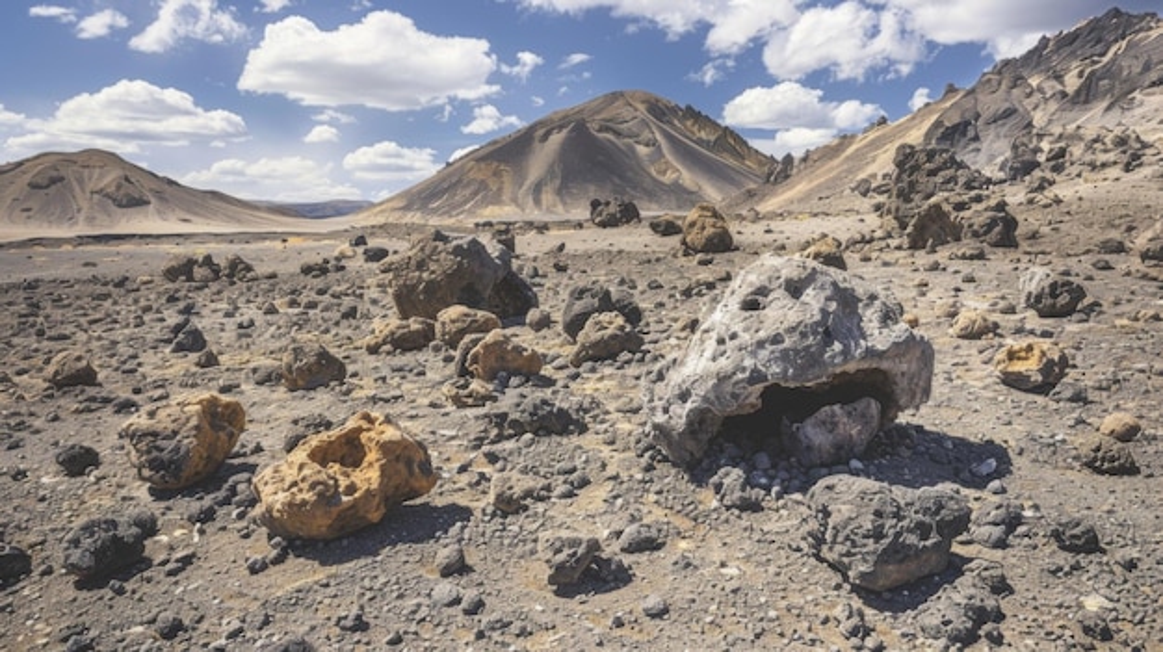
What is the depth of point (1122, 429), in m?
5.914
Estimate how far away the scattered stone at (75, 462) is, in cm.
660.9
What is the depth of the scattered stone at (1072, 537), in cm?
442.6
